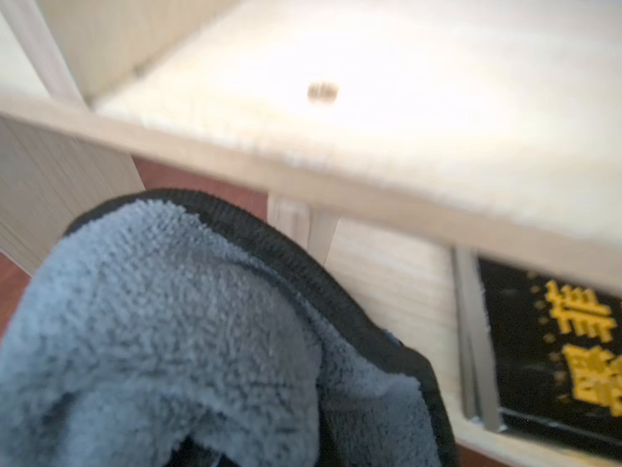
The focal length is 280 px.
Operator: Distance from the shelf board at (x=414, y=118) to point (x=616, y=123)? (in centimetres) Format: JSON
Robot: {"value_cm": 4.6}
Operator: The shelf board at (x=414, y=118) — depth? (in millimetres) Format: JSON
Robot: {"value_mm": 71}
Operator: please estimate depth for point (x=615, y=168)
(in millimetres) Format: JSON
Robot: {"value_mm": 64}
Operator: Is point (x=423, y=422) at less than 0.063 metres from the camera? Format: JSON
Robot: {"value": false}
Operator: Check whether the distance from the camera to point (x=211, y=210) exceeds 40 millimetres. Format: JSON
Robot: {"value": true}
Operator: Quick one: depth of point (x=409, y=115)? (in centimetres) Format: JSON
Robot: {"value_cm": 7.2}
